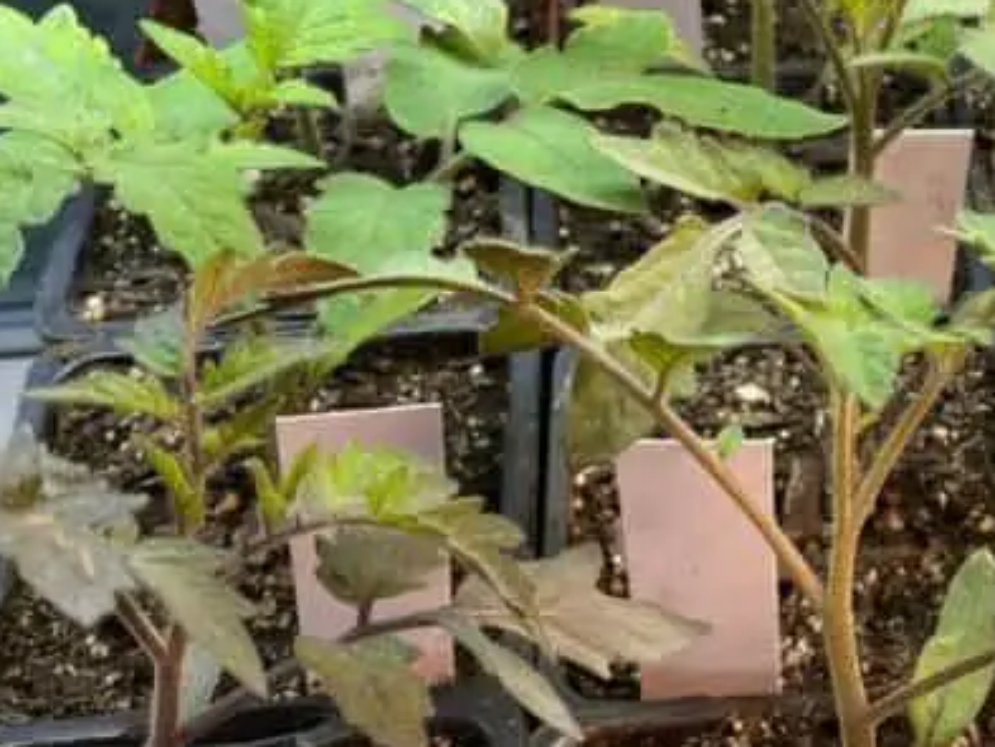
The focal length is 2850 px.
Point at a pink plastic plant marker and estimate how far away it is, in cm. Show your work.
Position in the image: (386, 436)
Endpoints: (353, 411), (421, 672)
Apparent size = sqrt((421 - 353)^2 + (672 - 411)^2) = 270 px
Actual size: about 4.7 cm
Distance from the camera = focal length * actual size / apparent size = 2850 * 4.7 / 270 = 49.6 cm
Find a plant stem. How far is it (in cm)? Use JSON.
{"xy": [857, 707], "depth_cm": 43.8}
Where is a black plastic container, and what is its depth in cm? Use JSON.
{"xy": [256, 722], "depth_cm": 50.3}
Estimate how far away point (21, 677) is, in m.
0.513
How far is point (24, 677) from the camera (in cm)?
51.3
